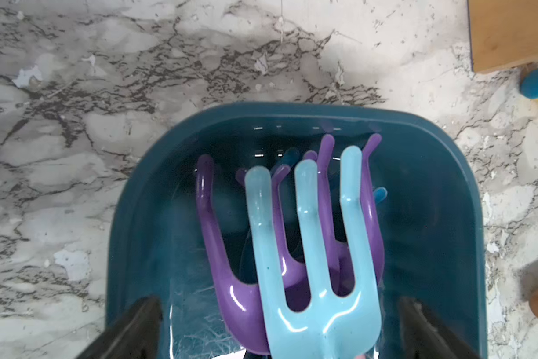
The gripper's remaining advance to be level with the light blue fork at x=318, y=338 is 1.1 cm.
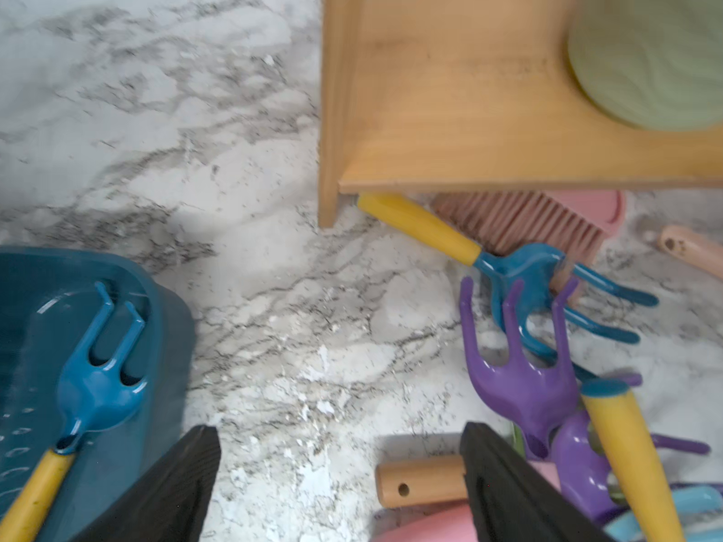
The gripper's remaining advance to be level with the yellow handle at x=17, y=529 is 4.6 cm.
